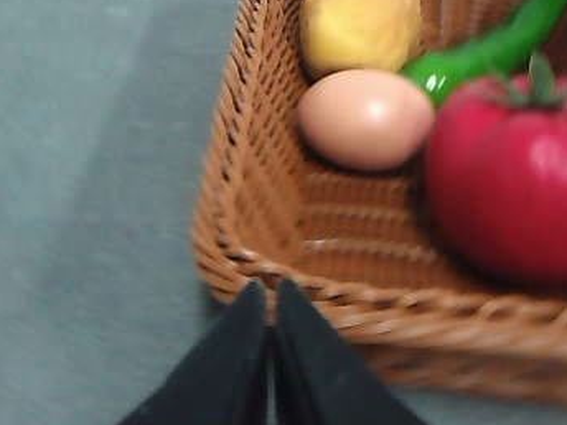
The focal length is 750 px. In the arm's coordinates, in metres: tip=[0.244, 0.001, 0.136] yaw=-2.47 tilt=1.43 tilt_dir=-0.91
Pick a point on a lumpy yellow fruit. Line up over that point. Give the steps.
Lumpy yellow fruit: pixel (360, 15)
Where the gripper would land: below the image
Gap right in the image ≈ 0.043 m
Gap up in the image ≈ 0.236 m
Image right, in the arm's axes = (cos(yaw), sin(yaw)) = (cos(-2.47), sin(-2.47)) = (-0.783, -0.622)
Image up, in the arm's axes = (-sin(yaw), cos(yaw)) = (0.622, -0.783)
Move = gap right × image right + gap up × image up = 0.043 × (-0.783, -0.622) + 0.236 × (0.622, -0.783) = (0.113, -0.212) m
Target = tip + move = (0.244, 0.001) + (0.113, -0.212) = (0.357, -0.211) m
Distance to move = √(0.113² + (-0.212)²) = 0.240 m
Lined up already (within 0.02 m)? 0.240 ≥ 0.02, so no
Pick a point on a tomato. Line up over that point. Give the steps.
Tomato: pixel (548, 175)
Where the gripper would land: below the image
Gap right in the image ≈ 0.090 m
Gap up in the image ≈ 0.106 m
Image right, in the arm's axes = (cos(yaw), sin(yaw)) = (cos(-2.47), sin(-2.47)) = (-0.783, -0.622)
Image up, in the arm's axes = (-sin(yaw), cos(yaw)) = (0.622, -0.783)
Move = gap right × image right + gap up × image up = 0.090 × (-0.783, -0.622) + 0.106 × (0.622, -0.783) = (-0.005, -0.139) m
Target = tip + move = (0.244, 0.001) + (-0.005, -0.139) = (0.239, -0.138) m
Distance to move = √((-0.005)² + (-0.139)²) = 0.139 m
Lined up already (within 0.02 m)? 0.139 ≥ 0.02, so no
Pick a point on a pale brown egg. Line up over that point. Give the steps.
Pale brown egg: pixel (366, 117)
Where the gripper would land: below the image
Gap right in the image ≈ 0.042 m
Gap up in the image ≈ 0.177 m
Image right, in the arm's axes = (cos(yaw), sin(yaw)) = (cos(-2.47), sin(-2.47)) = (-0.783, -0.622)
Image up, in the arm's axes = (-sin(yaw), cos(yaw)) = (0.622, -0.783)
Move = gap right × image right + gap up × image up = 0.042 × (-0.783, -0.622) + 0.177 × (0.622, -0.783) = (0.077, -0.165) m
Target = tip + move = (0.244, 0.001) + (0.077, -0.165) = (0.321, -0.164) m
Distance to move = √(0.077² + (-0.165)²) = 0.182 m
Lined up already (within 0.02 m)? 0.182 ≥ 0.02, so no
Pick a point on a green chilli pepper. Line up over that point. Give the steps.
Green chilli pepper: pixel (506, 32)
Where the gripper would land: below the image
Gap right in the image ≈ 0.123 m
Gap up in the image ≈ 0.265 m
Image right, in the arm's axes = (cos(yaw), sin(yaw)) = (cos(-2.47), sin(-2.47)) = (-0.783, -0.622)
Image up, in the arm's axes = (-sin(yaw), cos(yaw)) = (0.622, -0.783)
Move = gap right × image right + gap up × image up = 0.123 × (-0.783, -0.622) + 0.265 × (0.622, -0.783) = (0.069, -0.284) m
Target = tip + move = (0.244, 0.001) + (0.069, -0.284) = (0.313, -0.283) m
Distance to move = √(0.069² + (-0.284)²) = 0.292 m
Lined up already (within 0.02 m)? 0.292 ≥ 0.02, so no
